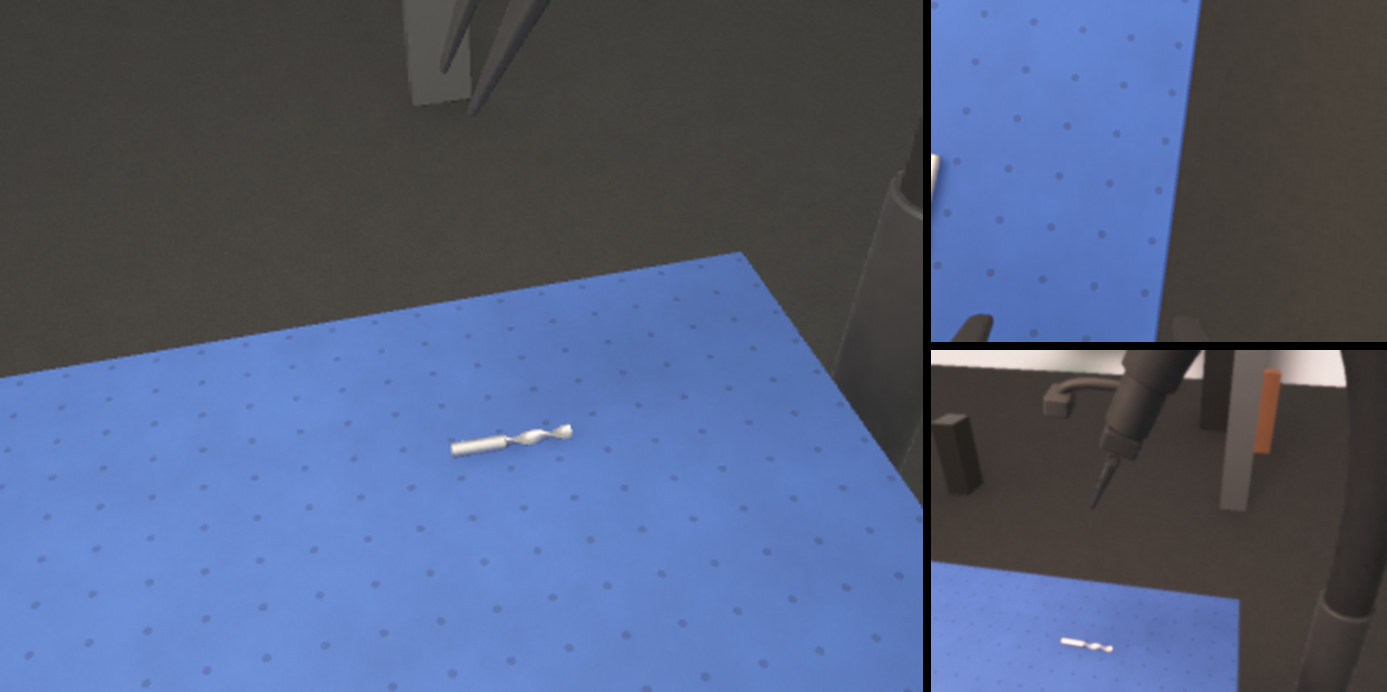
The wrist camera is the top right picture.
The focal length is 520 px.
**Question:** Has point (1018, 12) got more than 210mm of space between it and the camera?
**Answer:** yes

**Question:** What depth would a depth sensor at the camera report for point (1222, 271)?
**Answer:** roughly 1001mm

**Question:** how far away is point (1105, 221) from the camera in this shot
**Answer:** roughly 327mm

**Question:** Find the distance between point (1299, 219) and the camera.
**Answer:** roughly 1022mm

